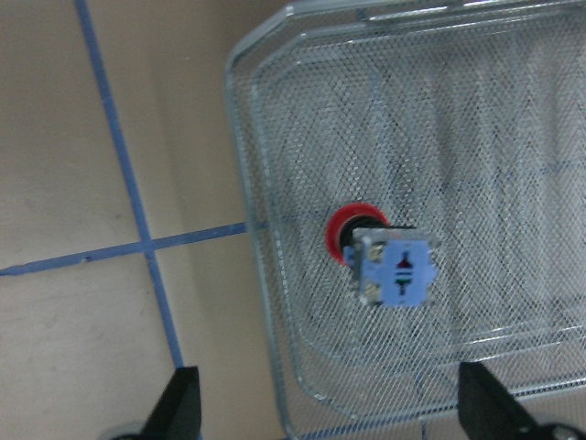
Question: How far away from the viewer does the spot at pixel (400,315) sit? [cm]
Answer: 42.4 cm from the camera.

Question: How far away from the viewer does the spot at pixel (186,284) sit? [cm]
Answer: 40.8 cm from the camera.

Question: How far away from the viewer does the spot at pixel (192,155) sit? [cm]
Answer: 38.6 cm from the camera.

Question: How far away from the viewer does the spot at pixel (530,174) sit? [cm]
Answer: 40.5 cm from the camera.

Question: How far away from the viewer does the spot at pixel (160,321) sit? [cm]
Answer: 41.3 cm from the camera.

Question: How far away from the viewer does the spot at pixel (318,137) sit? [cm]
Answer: 38.3 cm from the camera.

